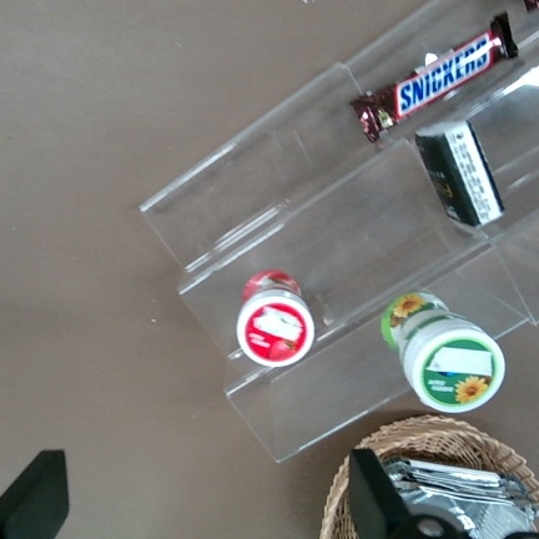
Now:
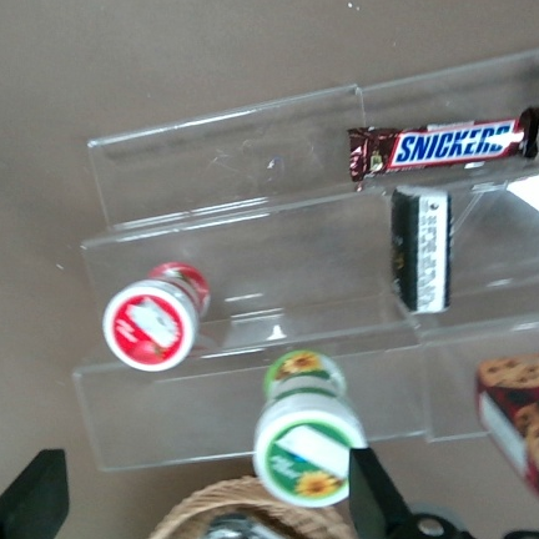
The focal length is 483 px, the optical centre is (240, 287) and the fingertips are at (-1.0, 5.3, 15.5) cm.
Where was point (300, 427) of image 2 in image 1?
[441, 349]
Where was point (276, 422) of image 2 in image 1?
[420, 354]
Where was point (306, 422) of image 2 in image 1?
[443, 344]
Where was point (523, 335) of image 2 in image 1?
out of view
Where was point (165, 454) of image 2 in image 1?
[323, 428]
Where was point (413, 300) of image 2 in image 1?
[474, 216]
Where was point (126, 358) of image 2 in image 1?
[268, 362]
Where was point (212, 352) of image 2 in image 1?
[326, 330]
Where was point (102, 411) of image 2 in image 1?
[259, 415]
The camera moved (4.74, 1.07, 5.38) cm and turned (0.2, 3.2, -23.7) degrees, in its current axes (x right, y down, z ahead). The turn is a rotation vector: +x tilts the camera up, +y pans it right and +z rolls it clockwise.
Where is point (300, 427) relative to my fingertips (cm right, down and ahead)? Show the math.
Same point in image 1: (441, 349)
Lens distortion: small
Without the rotation = (441, 349) rotated by (-0.2, -3.2, 23.7) degrees = (370, 418)
Disparity in x = 370 − 300 = 70 px
Pixels from centre = 370 − 240 = 130 px
Depth = (focal length × move right − pixels from centre × move ahead) ÷ disparity = (483 × 4.74 − 130 × 5.38) ÷ 70 = (2289.42 − 699.4) ÷ 70 = 1590.02 ÷ 70 = 22.7 cm
Right of the camera = (x − centre x) × depth ÷ focal length = (300 − 240) × 22.7 ÷ 483 = 2.8 cm
Down from the camera = (y − centre y) × depth ÷ focal length = (427 − 287) × 22.7 ÷ 483 = 6.6 cm
From the fingertips = (right, down, depth) − fingertips = (2.8, 6.6, 22.7) − (-1.0, 5.3, 15.5) = (3.8, 1.3, 7.2) cm
Would the fingertips close on that exact spot? no
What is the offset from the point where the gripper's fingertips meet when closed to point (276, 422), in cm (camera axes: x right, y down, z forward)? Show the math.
Same point in image 1: (420, 354)
Lens distortion: small
Without the rotation = (420, 354) rotated by (-0.2, -3.2, 23.7) degrees = (349, 415)
Disparity in x = 349 − 276 = 73 px
Pixels from centre = 349 − 240 = 109 px
Depth = (focal length × move right − pixels from centre × move ahead) ÷ disparity = (483 × 4.74 − 109 × 5.38) ÷ 73 = (2289.42 − 586.42) ÷ 73 = 1703 ÷ 73 = 23.3 cm
Right of the camera = (x − centre x) × depth ÷ focal length = (276 − 240) × 23.3 ÷ 483 = 1.7 cm
Down from the camera = (y − centre y) × depth ÷ focal length = (422 − 287) × 23.3 ÷ 483 = 6.5 cm
From the fingertips = (right, down, depth) − fingertips = (1.7, 6.5, 23.3) − (-1.0, 5.3, 15.5) = (2.7, 1.2, 7.8) cm
Would the fingertips close on that exact spot? no
